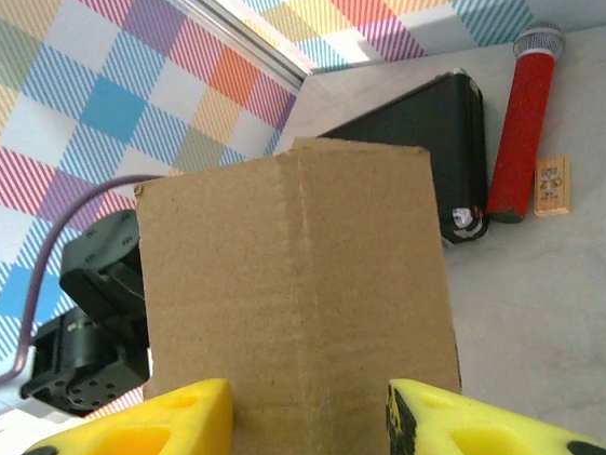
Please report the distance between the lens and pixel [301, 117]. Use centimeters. 84.8 cm
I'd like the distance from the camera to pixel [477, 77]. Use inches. 22.2 in
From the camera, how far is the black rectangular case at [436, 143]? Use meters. 0.487 m
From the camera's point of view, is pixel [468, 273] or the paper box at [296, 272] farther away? Pixel [468, 273]
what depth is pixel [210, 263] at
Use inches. 4.2 in
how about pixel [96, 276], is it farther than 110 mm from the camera Yes
